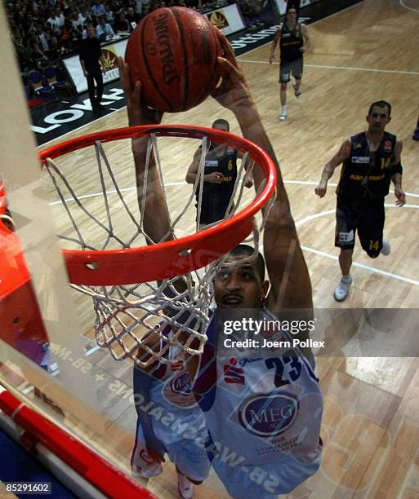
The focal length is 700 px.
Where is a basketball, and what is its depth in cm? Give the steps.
Position in the image: (174, 59)
Edges: (173, 7), (176, 112)
Size in pixels = √((176 - 173)² + (112 - 7)²) = 105 px
True size ≈ 23.3 cm
Depth = focal length · true size / size in pixels = 700 · 23.3 / 105 = 155.3 cm
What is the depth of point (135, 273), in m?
1.281
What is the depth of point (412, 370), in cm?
216.3
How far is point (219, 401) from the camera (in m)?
1.609
